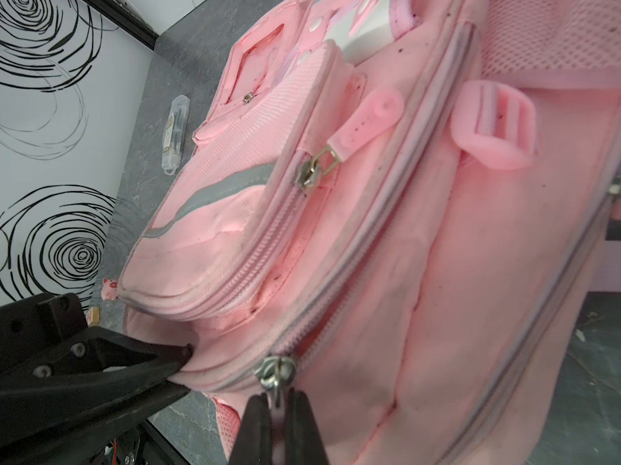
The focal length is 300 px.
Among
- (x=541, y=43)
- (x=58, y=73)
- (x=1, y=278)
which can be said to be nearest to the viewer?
(x=541, y=43)

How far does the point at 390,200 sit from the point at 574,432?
0.612ft

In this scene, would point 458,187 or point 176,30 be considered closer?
point 458,187

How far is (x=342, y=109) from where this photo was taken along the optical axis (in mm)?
130

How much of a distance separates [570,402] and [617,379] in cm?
2.5

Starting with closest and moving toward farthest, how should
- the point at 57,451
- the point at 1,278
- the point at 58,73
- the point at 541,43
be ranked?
the point at 57,451 → the point at 541,43 → the point at 1,278 → the point at 58,73

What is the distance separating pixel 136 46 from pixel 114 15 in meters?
0.073

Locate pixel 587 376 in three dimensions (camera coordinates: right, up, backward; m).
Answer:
(0.156, -0.077, -0.192)

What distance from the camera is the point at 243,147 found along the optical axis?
14.2 centimetres

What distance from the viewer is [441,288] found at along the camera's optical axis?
125mm

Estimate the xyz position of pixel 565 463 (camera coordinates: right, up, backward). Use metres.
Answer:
(0.142, -0.123, -0.188)

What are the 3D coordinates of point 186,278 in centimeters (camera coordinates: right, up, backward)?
(-5.7, -2.0, -13.2)

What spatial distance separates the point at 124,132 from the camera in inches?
28.35

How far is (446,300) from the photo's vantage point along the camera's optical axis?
0.125 m

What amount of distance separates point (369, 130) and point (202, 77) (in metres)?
0.531

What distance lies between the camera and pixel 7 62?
0.541m

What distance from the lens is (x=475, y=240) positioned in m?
0.123

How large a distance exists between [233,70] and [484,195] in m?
0.323

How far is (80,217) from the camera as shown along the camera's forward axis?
2.140ft

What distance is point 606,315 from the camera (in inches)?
7.59

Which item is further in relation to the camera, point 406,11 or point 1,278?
point 1,278

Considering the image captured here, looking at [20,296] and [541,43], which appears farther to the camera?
[20,296]

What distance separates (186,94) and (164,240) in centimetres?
48.9
